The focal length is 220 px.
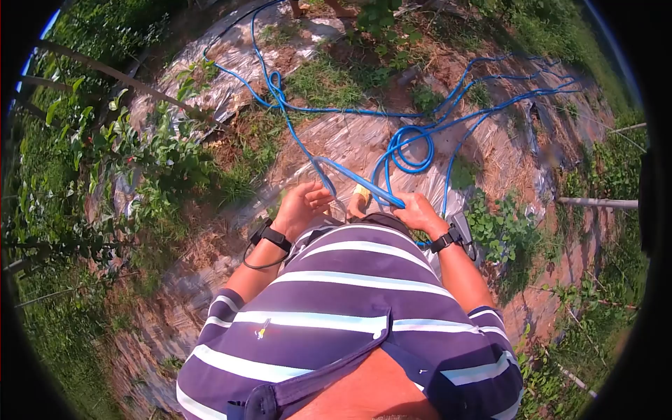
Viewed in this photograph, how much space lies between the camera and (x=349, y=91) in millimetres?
1280

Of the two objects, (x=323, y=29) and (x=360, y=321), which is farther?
(x=323, y=29)

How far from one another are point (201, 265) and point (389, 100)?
1809 millimetres

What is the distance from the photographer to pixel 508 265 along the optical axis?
3.979 ft

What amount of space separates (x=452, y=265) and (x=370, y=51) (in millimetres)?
1508

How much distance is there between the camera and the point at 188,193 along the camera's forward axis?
127.6 cm

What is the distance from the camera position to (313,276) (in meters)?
0.259

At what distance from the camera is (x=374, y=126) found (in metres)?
1.306

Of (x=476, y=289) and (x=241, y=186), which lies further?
(x=241, y=186)

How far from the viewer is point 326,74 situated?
1.296 metres

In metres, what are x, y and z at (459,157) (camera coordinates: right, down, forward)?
(0.908, -0.306, 1.263)

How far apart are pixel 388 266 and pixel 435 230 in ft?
0.688

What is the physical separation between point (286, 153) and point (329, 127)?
0.316 m

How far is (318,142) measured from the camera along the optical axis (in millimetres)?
1293

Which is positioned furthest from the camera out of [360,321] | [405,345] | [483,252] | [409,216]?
[483,252]

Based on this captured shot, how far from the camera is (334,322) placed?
190mm

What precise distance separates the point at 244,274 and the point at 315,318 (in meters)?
0.253

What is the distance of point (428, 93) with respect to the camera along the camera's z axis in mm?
1182

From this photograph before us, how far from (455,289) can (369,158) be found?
3.468ft

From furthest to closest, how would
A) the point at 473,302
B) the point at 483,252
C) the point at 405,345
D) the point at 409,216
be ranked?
the point at 483,252 > the point at 409,216 > the point at 473,302 > the point at 405,345

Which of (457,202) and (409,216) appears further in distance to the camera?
(457,202)

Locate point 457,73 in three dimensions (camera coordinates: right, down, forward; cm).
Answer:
(103.6, -102.8, 126.5)

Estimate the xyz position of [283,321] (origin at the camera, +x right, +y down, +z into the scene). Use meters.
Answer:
(-0.046, 0.124, 0.199)
